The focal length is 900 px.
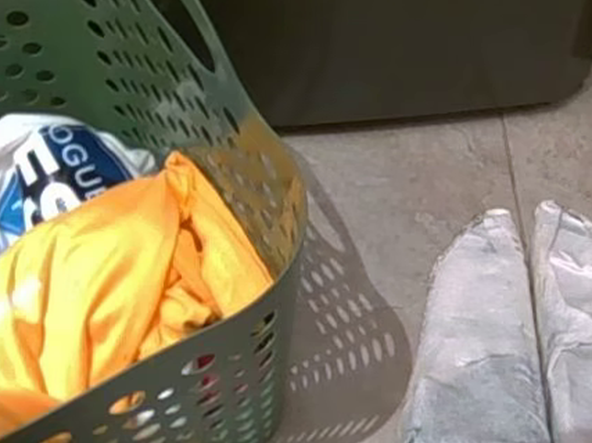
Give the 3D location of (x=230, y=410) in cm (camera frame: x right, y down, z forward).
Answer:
(-3.9, 12.2, 58.9)

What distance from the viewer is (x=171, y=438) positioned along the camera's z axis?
1.827 feet

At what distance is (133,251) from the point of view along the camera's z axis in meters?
0.650

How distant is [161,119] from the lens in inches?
28.42

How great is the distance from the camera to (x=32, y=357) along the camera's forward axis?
2.104 feet

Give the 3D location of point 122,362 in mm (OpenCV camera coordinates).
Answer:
(-115, 97, 642)

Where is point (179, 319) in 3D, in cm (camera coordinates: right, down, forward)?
(-7.6, 6.8, 64.3)

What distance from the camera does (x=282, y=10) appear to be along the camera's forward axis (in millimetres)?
744

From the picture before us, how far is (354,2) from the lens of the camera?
2.418ft

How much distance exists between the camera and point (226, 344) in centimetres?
49.5

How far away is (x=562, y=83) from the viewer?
857mm

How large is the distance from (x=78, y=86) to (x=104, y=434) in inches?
14.59

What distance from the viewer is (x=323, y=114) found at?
2.824 feet
